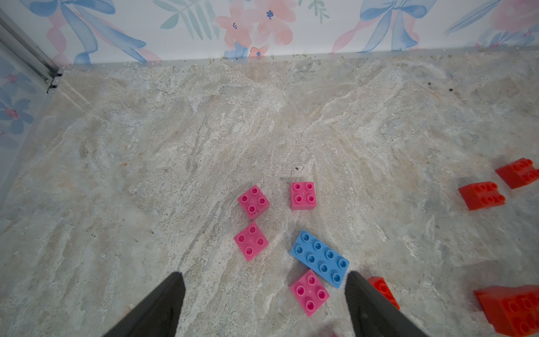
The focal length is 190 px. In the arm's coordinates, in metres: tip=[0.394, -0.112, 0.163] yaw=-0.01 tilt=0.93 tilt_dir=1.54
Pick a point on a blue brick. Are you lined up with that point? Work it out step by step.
Blue brick: at (309, 250)
Where the gripper would land if it went straight down: (263, 274)
Offset right in the image ≈ 0.055 m
Offset up in the image ≈ 0.024 m
Image right, in the arm's axes = (cos(yaw), sin(yaw)) = (cos(-0.01), sin(-0.01)) = (1.000, -0.010)
Image up, in the arm's axes = (-sin(yaw), cos(yaw)) = (0.010, 1.000)
Move = offset right * image right + offset up * image up = 0.055 * (1.000, -0.010) + 0.024 * (0.010, 1.000) = (0.055, 0.023) m
Goal = tip + move = (0.394, -0.112) + (0.055, 0.023) = (0.449, -0.089) m
Length of the move = sqrt(0.055^2 + 0.023^2) = 0.060 m
Lined up (within 0.02 m)? 0.060 >= 0.02, so no
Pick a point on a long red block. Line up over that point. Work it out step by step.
Long red block: at (480, 194)
Where the gripper would land if it went straight down: (263, 274)
Offset right in the image ≈ 0.296 m
Offset up in the image ≈ 0.089 m
Image right, in the arm's axes = (cos(yaw), sin(yaw)) = (cos(-0.01), sin(-0.01)) = (1.000, -0.010)
Image up, in the arm's axes = (-sin(yaw), cos(yaw)) = (0.010, 1.000)
Move = offset right * image right + offset up * image up = 0.296 * (1.000, -0.010) + 0.089 * (0.010, 1.000) = (0.297, 0.086) m
Goal = tip + move = (0.394, -0.112) + (0.297, 0.086) = (0.691, -0.026) m
Length of the move = sqrt(0.297^2 + 0.086^2) = 0.309 m
Lined up before moving (within 0.02 m)? 0.309 >= 0.02, so no
